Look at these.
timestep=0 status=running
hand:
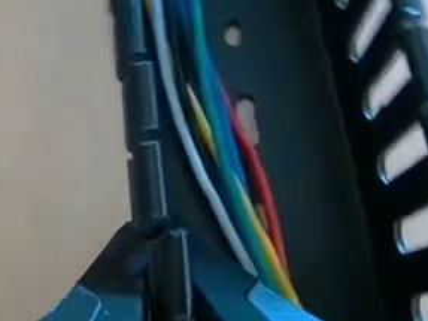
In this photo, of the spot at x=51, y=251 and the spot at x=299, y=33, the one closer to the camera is the spot at x=51, y=251.
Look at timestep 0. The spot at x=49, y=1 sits fourteen centimetres from the camera.
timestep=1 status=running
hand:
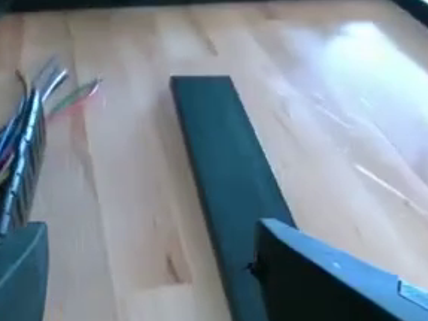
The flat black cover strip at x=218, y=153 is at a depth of thirty-five centimetres.
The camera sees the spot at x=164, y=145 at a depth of thirty-five centimetres.
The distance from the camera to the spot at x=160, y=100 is thirty-nine centimetres.
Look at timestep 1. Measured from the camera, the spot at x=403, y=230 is thirty-two centimetres away.
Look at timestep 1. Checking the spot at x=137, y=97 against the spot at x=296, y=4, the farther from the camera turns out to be the spot at x=296, y=4.
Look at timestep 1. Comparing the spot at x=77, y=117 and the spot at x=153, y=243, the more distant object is the spot at x=77, y=117.
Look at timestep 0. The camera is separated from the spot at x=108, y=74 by thirteen centimetres.
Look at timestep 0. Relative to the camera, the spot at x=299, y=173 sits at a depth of thirteen centimetres.
